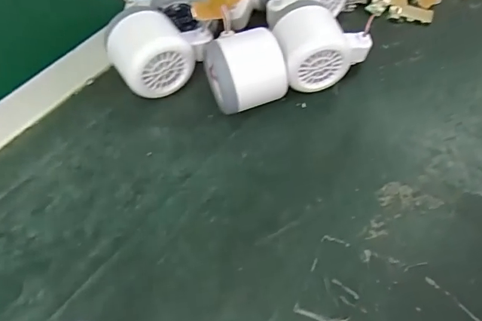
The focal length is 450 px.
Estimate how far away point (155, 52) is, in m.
0.344
